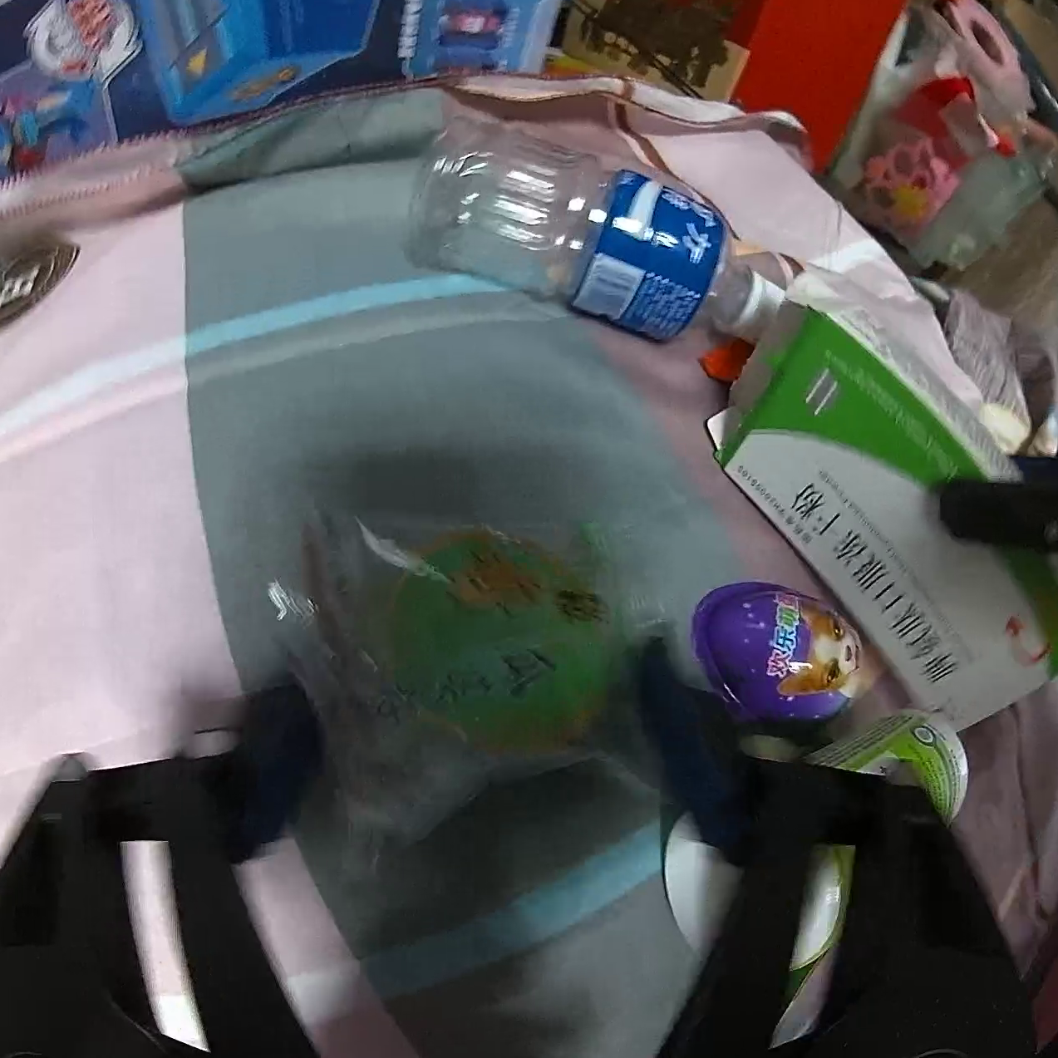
Query: Tracing a straight line with your finger from the purple egg-shaped toy toward the green round snack, do you move right or left?
(A) left (B) right
Result: A
Query: Suppose a detector swapped the horizontal pixel positions of the purple egg-shaped toy and the green round snack, with x growing rightward. Would the x-value it gives the purple egg-shaped toy be too large or too small?
(A) too small (B) too large
Result: A
